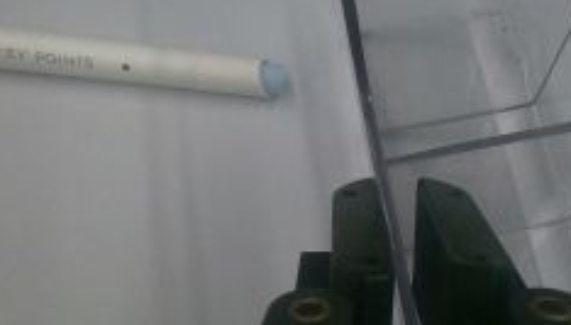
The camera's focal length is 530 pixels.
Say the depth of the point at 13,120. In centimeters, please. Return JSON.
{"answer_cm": 17.2}
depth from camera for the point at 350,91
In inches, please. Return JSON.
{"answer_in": 7.4}
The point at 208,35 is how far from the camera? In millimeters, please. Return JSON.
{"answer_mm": 192}
